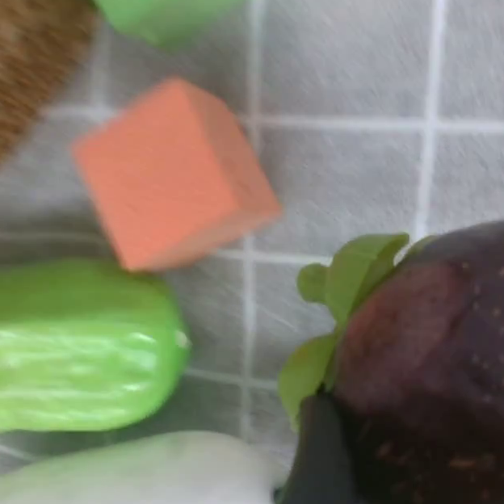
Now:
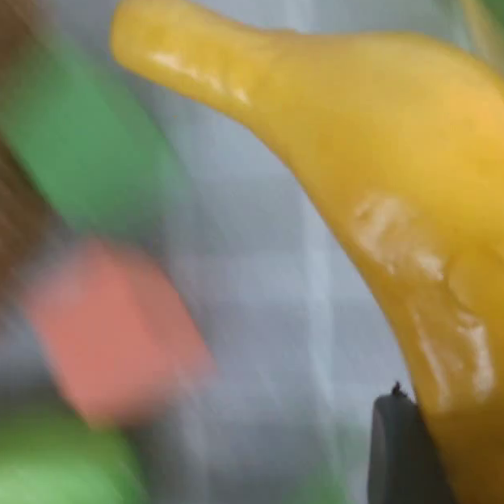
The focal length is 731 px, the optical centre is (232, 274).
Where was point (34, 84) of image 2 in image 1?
out of view
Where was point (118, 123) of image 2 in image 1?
out of view
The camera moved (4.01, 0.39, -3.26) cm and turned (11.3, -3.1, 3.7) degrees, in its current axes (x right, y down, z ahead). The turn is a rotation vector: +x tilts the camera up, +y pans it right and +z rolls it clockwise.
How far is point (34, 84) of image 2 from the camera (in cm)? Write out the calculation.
Match in image 1: out of view, so can't triangulate
Depth by eye ≈ 22.9 cm
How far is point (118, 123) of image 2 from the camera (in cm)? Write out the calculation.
Match in image 1: out of view, so can't triangulate
Depth by eye ≈ 22.9 cm
